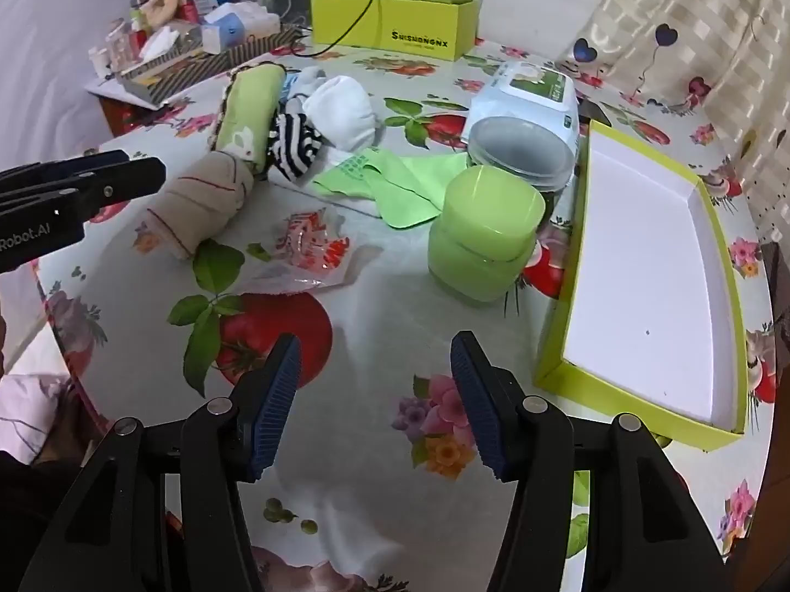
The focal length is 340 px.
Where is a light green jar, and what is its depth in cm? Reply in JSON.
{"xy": [482, 239], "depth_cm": 14.6}
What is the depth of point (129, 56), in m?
0.54
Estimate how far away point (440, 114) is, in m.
0.33
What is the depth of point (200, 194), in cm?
19.2
